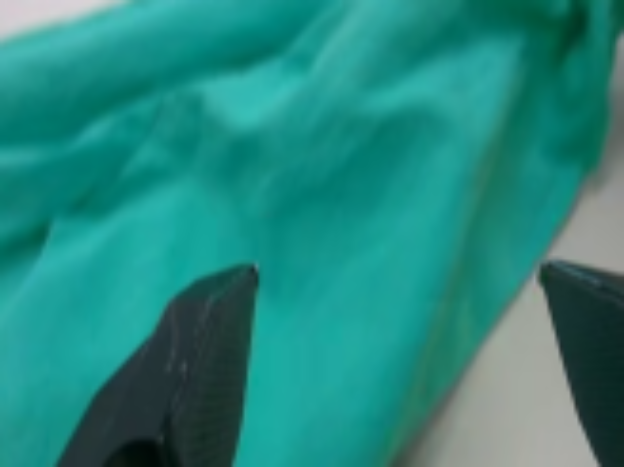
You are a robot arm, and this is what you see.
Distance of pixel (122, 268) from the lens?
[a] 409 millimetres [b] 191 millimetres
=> b
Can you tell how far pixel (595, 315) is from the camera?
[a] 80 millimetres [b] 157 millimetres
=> a
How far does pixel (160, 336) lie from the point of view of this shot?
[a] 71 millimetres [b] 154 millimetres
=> a
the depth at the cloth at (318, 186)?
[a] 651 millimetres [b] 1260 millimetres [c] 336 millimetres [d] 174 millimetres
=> d
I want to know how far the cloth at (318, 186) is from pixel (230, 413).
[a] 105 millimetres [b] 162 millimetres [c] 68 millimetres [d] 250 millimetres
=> a
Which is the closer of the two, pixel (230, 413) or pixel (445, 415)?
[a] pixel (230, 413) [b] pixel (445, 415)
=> a
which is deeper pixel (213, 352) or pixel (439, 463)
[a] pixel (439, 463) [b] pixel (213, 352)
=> a
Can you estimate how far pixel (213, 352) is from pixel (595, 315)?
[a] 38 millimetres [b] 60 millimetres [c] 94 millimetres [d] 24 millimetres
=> b
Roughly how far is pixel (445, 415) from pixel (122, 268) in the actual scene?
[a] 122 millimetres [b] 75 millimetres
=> a
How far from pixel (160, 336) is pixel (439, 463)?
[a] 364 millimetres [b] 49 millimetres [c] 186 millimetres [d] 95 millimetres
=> d
